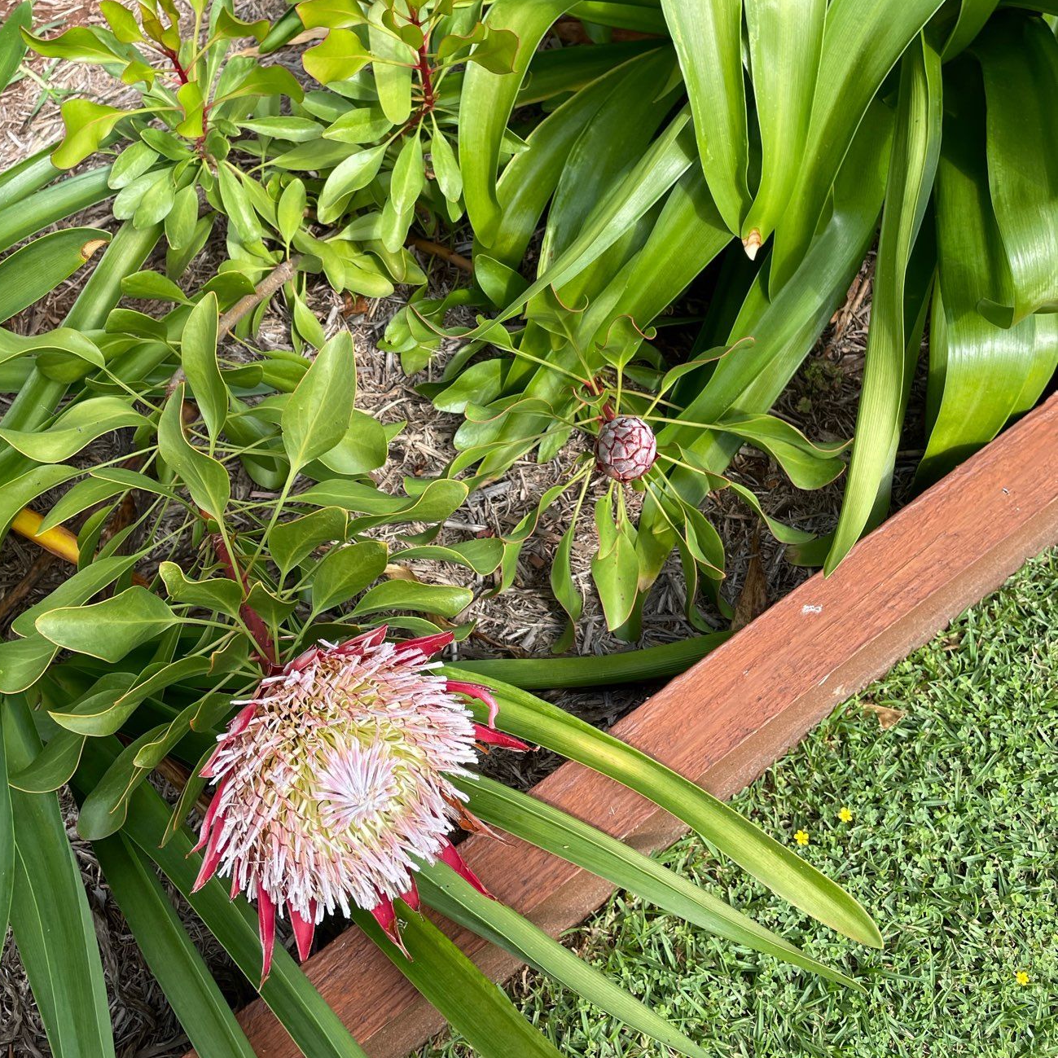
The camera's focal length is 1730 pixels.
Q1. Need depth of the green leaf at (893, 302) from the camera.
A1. Approximately 94.9 cm.

